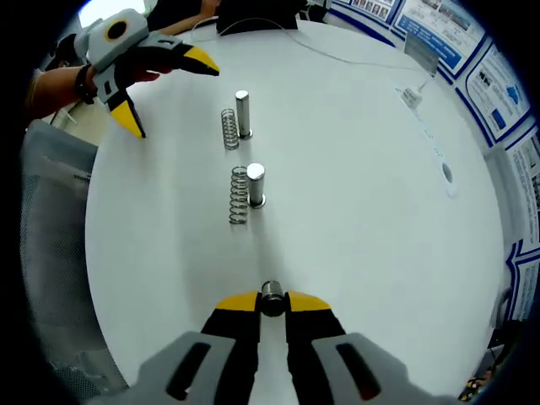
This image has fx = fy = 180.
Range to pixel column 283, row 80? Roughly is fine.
The image puts pixel column 283, row 80 at a depth of 22 centimeters.

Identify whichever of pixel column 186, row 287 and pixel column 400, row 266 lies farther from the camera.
Between pixel column 186, row 287 and pixel column 400, row 266, the greater distance from the camera belongs to pixel column 400, row 266.

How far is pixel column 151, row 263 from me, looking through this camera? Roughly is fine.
In camera coordinates, pixel column 151, row 263 has a depth of 14 centimeters.

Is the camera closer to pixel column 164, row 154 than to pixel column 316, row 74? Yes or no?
yes

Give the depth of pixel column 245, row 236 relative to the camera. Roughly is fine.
Looking through the camera, pixel column 245, row 236 is about 15 centimeters away.

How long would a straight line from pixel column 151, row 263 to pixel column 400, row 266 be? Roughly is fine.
The distance separating pixel column 151, row 263 and pixel column 400, row 266 is roughly 26 centimeters.

